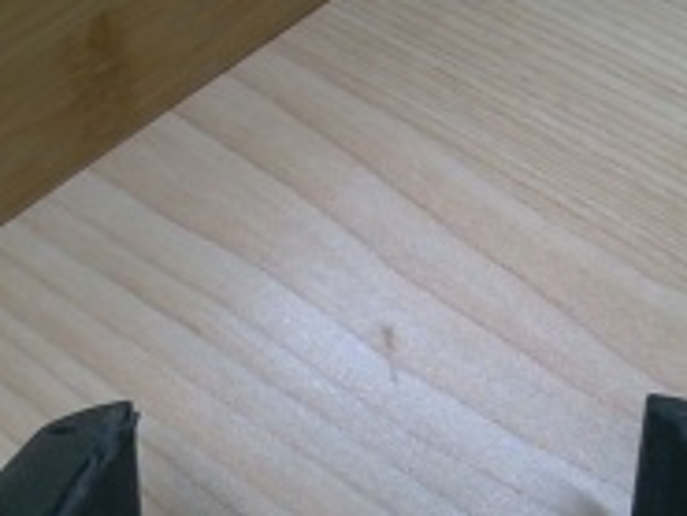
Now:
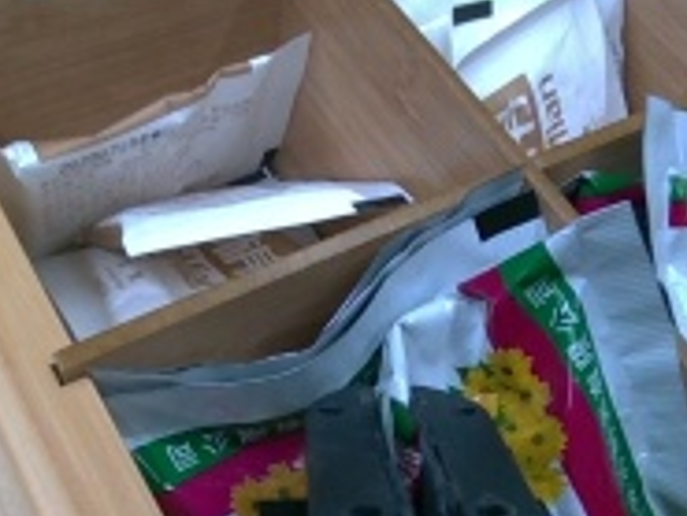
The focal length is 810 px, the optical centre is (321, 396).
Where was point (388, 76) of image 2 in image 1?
out of view
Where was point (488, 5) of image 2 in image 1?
out of view
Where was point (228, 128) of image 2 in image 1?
out of view
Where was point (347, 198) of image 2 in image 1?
out of view
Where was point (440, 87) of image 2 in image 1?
out of view
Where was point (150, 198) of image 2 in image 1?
out of view
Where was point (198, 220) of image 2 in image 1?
out of view
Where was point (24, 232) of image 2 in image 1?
out of view
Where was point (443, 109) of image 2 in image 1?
out of view
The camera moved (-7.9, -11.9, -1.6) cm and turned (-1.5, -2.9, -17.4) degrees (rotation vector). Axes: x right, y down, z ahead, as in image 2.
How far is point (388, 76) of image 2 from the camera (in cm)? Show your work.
Same point in image 1: out of view, so can't triangulate
Depth by eye ≈ 13.4 cm
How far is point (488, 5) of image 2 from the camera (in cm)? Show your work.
Same point in image 1: out of view, so can't triangulate
Depth by eye ≈ 15.1 cm
